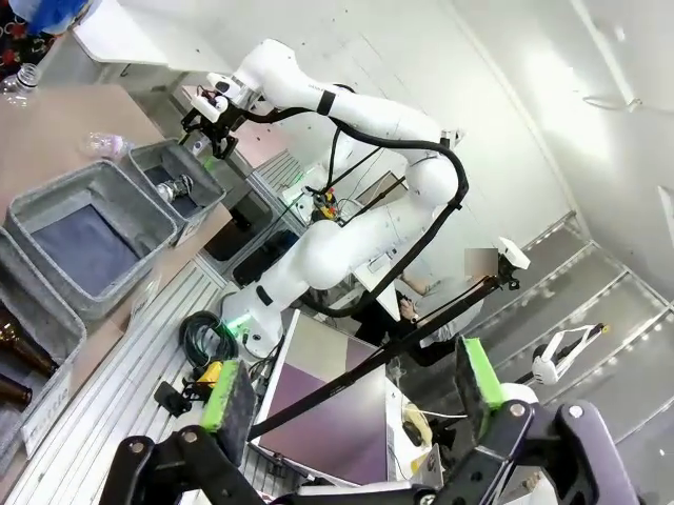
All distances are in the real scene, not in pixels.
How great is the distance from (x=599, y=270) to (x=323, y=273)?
3.165 metres

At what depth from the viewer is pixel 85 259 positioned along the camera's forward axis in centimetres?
57.3

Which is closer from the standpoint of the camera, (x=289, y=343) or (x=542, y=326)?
(x=289, y=343)

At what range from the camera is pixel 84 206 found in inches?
24.97

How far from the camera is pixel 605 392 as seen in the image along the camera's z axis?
6.859 ft

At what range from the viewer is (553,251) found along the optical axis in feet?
11.769

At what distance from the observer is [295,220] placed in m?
2.061

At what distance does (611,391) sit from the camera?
2056 mm

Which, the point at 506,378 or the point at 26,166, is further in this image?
the point at 506,378

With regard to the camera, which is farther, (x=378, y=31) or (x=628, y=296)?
(x=378, y=31)

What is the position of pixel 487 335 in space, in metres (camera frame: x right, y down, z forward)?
(1.434, 0.739, 3.455)

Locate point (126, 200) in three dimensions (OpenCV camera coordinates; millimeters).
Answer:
(-419, -115, 672)

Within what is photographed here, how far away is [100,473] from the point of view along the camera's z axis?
48.1 centimetres

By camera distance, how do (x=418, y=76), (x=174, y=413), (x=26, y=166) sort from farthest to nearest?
(x=418, y=76)
(x=174, y=413)
(x=26, y=166)

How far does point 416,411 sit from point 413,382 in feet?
7.121

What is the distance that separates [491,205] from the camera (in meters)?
3.731

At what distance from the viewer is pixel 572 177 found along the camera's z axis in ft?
10.522

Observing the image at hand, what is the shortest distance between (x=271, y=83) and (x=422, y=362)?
2.602 meters

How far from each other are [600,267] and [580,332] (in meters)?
2.287

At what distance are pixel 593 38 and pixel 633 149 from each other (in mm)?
796

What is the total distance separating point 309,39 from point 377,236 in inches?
119.31

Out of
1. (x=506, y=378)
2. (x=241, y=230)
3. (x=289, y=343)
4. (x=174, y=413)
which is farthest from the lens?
(x=506, y=378)

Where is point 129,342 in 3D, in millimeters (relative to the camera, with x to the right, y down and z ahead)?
(-445, 178, 715)
